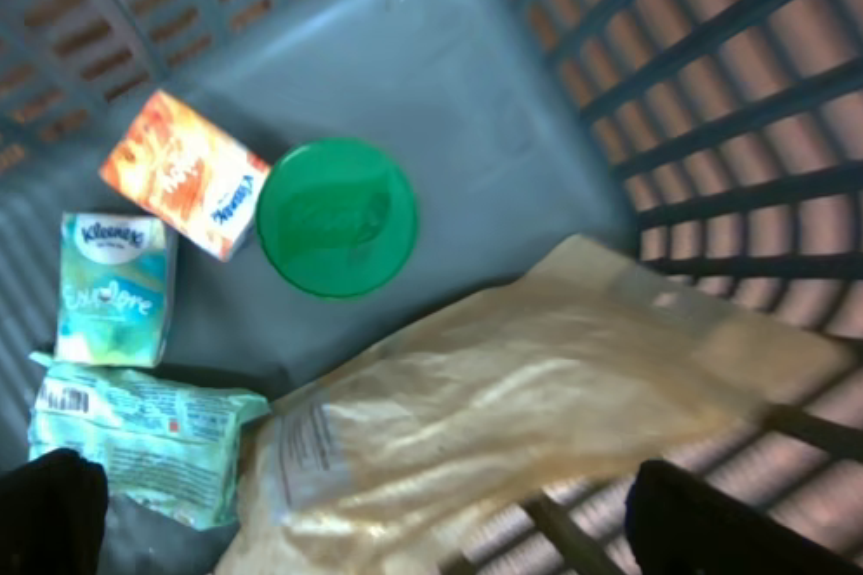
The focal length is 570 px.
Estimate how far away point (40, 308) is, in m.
0.30
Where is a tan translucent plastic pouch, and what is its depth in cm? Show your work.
Pixel: (587, 367)
Edge pixels: (236, 539), (718, 299)
Size in the image = sqrt((718 - 236)**2 + (539 - 299)**2) = 538 px
True size ~ 21.2 cm
Depth = focal length * true size / size in the image = 570 * 21.2 / 538 = 22.5 cm
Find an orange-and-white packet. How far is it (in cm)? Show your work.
Pixel: (181, 169)
Edge pixels: (162, 217), (221, 131)
Size in the image = sqrt((221 - 162)**2 + (217 - 131)**2) = 104 px
True size ~ 5.2 cm
Depth = focal length * true size / size in the image = 570 * 5.2 / 104 = 28.5 cm
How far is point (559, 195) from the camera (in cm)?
32.0
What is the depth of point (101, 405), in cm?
28.1
